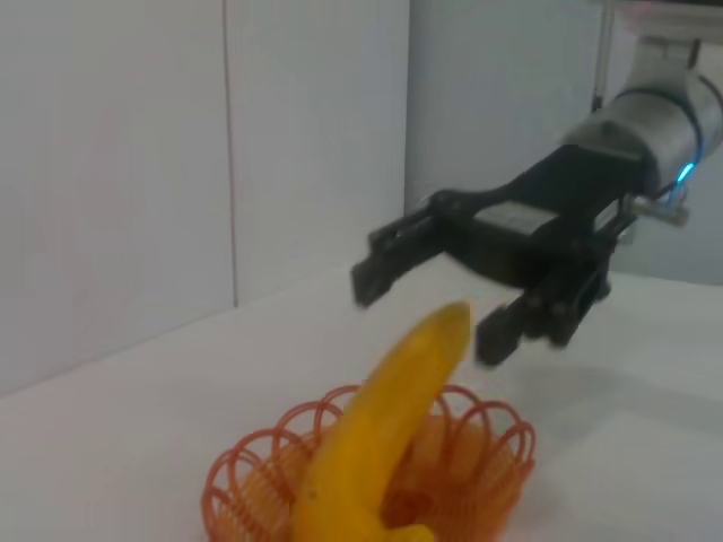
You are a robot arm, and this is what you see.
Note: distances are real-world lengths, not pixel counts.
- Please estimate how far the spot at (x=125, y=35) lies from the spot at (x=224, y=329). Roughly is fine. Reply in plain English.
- The 3D distance between the spot at (x=125, y=35) and the spot at (x=224, y=329) comes to 27 centimeters.
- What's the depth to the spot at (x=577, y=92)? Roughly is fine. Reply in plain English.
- From where the picture was taken, the spot at (x=577, y=92) is about 89 centimeters away.
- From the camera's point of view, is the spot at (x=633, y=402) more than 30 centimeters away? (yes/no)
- Yes
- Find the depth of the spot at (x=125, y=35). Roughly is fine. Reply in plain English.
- From where the picture was taken, the spot at (x=125, y=35) is about 55 centimeters away.
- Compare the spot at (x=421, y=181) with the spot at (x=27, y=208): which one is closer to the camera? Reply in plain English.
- From the camera's viewpoint, the closer of the spot at (x=421, y=181) and the spot at (x=27, y=208) is the spot at (x=27, y=208).
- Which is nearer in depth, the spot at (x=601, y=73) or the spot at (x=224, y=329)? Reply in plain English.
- In the depth comparison of the spot at (x=601, y=73) and the spot at (x=224, y=329), the closer one is the spot at (x=224, y=329).
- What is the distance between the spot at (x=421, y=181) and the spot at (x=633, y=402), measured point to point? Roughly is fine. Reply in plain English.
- The 3D distance between the spot at (x=421, y=181) and the spot at (x=633, y=402) comes to 57 centimeters.
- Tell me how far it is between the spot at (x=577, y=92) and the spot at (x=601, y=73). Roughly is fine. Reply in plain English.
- The estimated distance from the spot at (x=601, y=73) to the spot at (x=577, y=92) is 4 centimeters.
